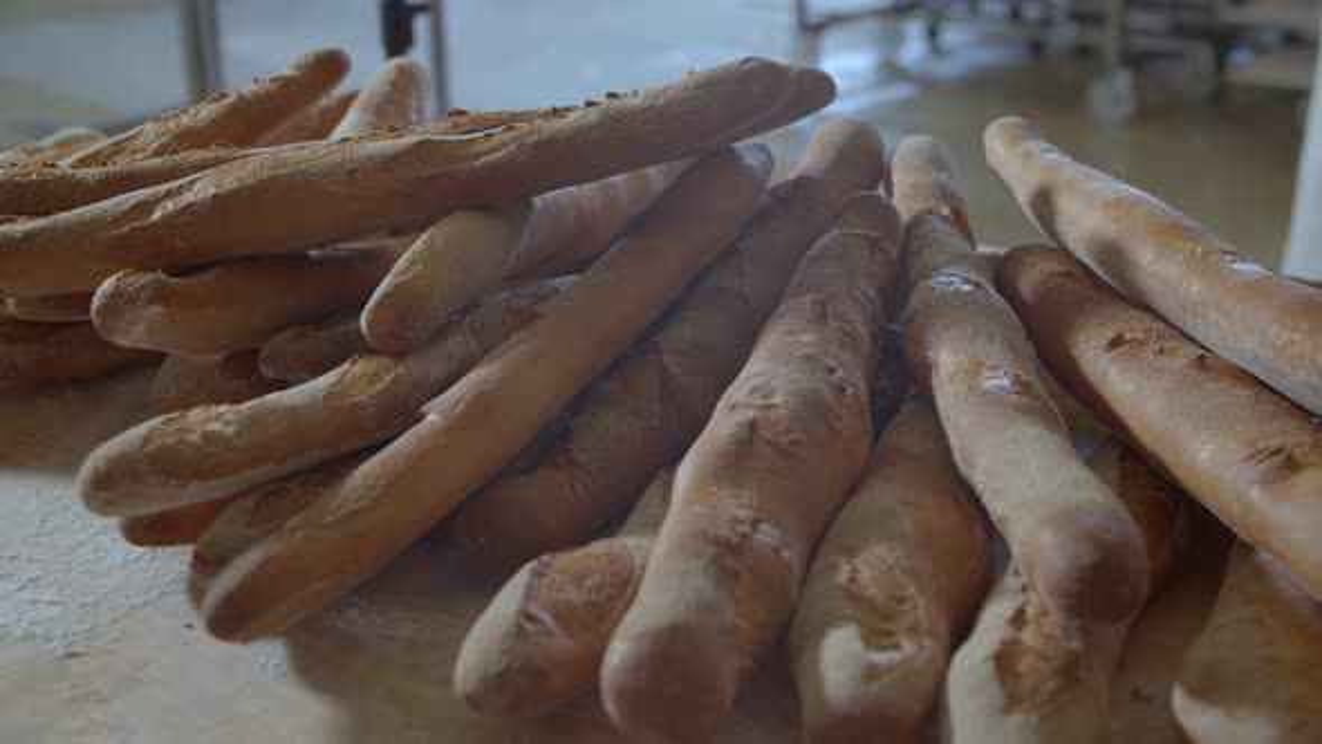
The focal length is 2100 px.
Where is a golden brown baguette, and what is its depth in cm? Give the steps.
Position in the image: (489, 406)
Edges: (216, 635), (767, 160)
Size in the image = √((767 - 216)² + (635 - 160)²) = 727 px
Actual size ≈ 46.0 cm
Distance from the camera = focal length × actual size / size in the image = 2100 × 46.0 / 727 = 132.9 cm
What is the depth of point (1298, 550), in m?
1.170
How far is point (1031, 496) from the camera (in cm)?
117.8
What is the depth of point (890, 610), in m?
1.187
